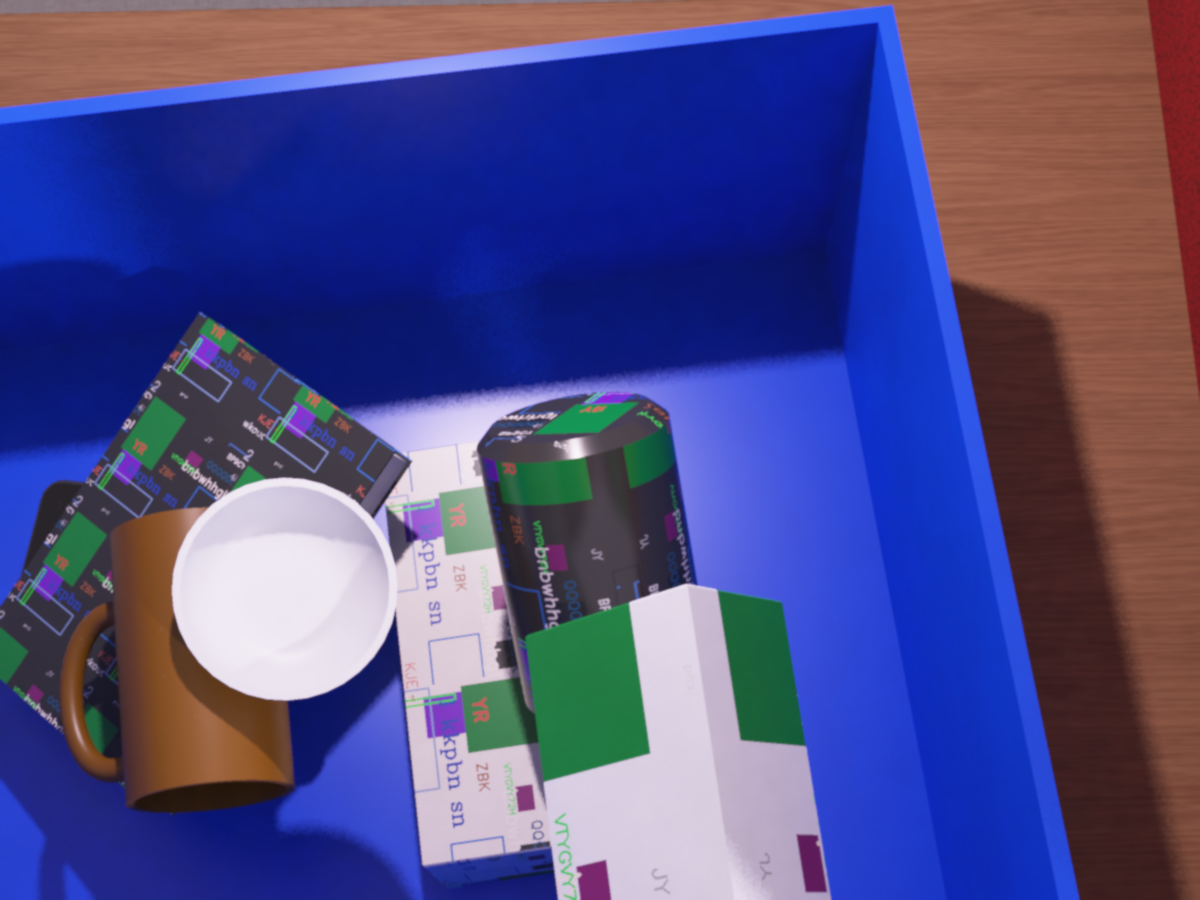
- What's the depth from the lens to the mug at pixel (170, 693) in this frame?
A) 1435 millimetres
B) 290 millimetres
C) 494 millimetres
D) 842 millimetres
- D
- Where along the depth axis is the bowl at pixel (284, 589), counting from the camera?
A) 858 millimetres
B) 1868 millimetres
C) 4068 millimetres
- A
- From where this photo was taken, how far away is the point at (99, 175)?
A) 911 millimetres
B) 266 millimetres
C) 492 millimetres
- A
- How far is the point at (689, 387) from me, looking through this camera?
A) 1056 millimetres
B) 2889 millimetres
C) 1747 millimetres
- A
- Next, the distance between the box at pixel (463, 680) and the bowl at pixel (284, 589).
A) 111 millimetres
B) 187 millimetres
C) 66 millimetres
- A
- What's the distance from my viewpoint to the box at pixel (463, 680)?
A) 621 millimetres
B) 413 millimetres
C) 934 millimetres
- C
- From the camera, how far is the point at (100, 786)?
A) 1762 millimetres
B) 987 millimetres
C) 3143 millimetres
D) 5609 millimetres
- B
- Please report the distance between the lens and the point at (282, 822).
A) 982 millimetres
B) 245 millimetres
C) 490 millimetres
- A
